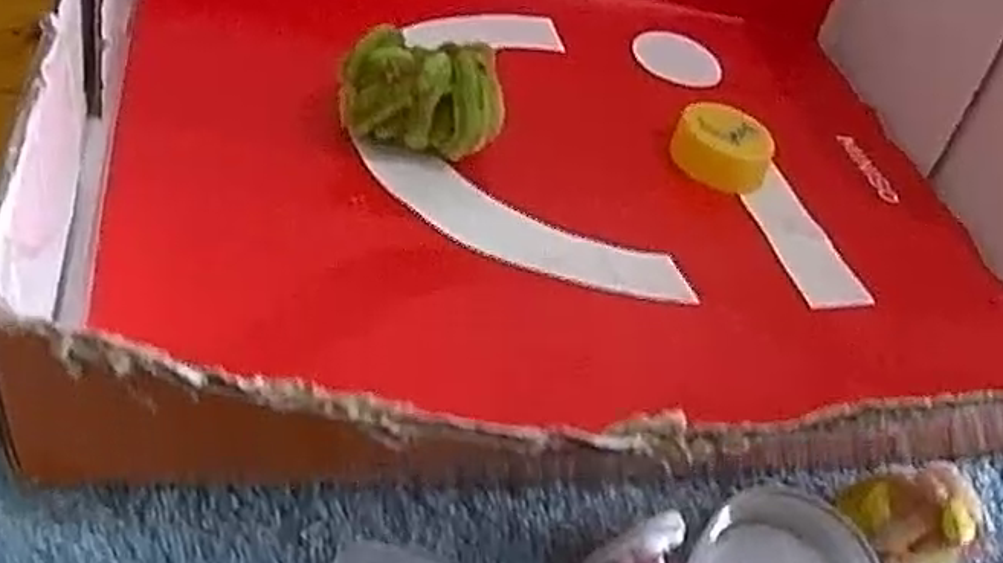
Q: With the least rotation, the arm should get the yellow cap at (715, 147) off the edge of the image. Should the camera yaw right or left?
A: left
Q: To approach the green fuzzy ball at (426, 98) from the side facing the yellow cap at (715, 147), do I come in from the right or left, in the camera view?
A: right
